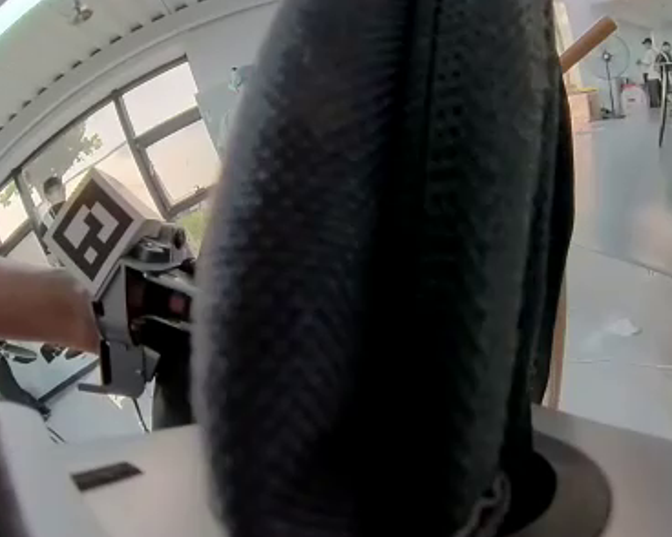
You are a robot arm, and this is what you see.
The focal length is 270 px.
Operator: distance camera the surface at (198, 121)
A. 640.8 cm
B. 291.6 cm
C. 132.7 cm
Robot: B
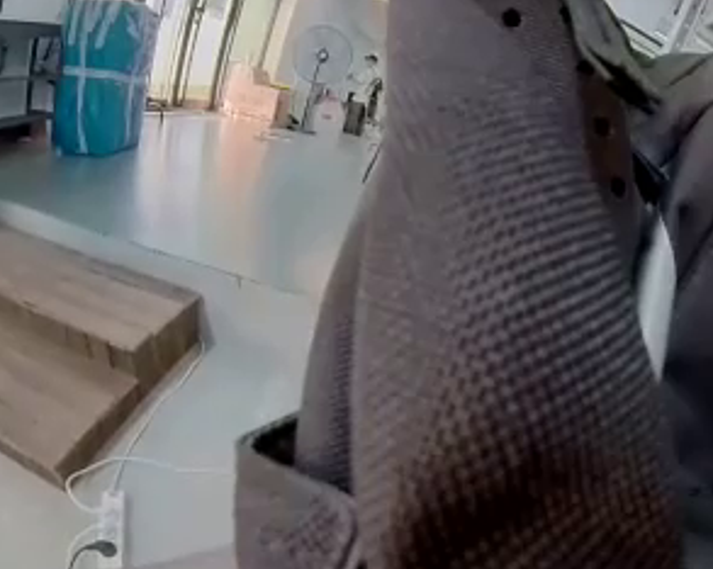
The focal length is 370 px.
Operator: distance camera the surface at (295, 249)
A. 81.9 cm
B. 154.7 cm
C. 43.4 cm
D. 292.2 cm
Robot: B
